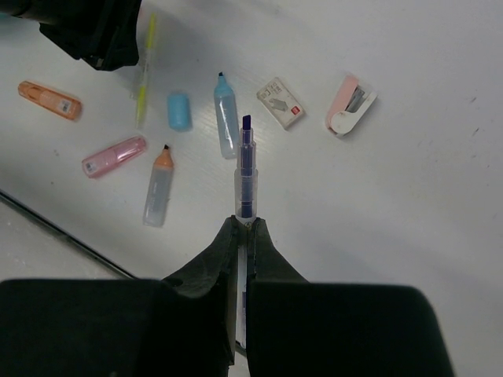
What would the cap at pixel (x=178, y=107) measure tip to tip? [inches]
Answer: Maybe 1.8 in.
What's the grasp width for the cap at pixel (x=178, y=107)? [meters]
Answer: Probably around 0.025 m.
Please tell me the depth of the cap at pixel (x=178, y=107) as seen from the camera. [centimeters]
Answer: 37.1 cm, roughly.
